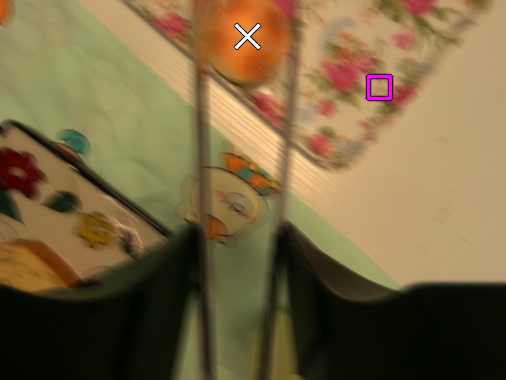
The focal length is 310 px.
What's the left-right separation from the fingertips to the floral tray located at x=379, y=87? 12cm to the right
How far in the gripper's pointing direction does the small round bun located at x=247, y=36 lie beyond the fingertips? 15cm
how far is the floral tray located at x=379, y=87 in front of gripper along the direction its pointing 16cm
